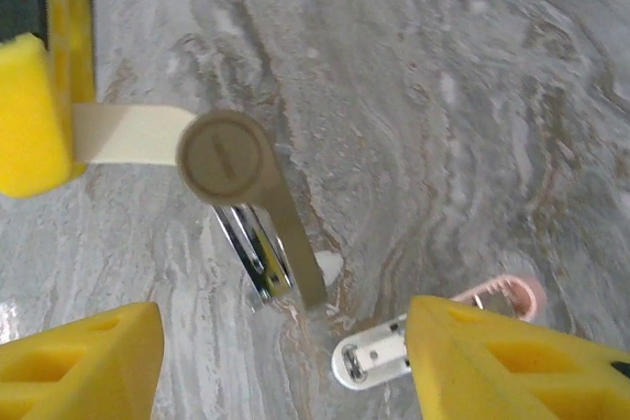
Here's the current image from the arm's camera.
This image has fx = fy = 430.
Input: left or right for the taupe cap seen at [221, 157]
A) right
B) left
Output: B
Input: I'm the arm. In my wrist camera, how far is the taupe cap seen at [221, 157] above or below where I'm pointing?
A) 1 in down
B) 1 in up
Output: B
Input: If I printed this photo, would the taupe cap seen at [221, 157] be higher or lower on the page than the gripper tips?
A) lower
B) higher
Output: B
